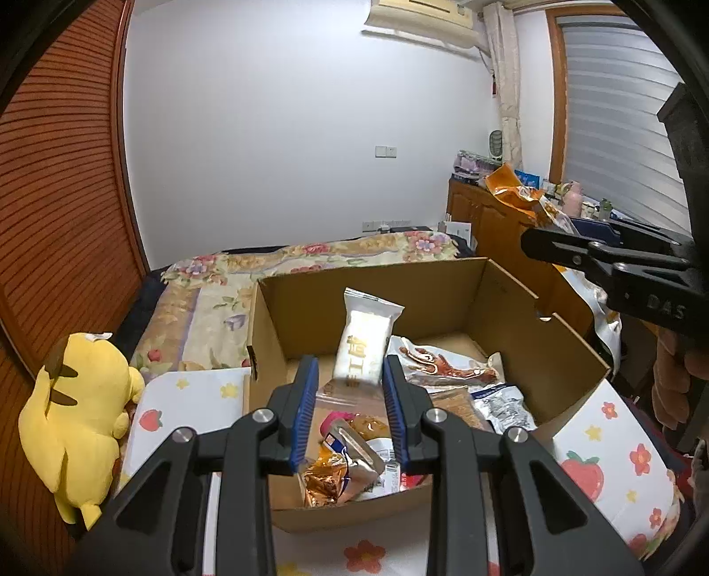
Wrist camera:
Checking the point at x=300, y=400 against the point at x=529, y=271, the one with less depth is the point at x=300, y=400.
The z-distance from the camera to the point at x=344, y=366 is 4.6 in.
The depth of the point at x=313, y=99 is 59.0 in.
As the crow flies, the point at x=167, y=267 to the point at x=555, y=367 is 54.7 in.
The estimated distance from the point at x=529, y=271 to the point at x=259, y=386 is 66.8 in.
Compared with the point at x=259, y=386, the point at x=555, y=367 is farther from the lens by 1.5 in.
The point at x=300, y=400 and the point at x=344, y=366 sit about 1.3 in from each other.
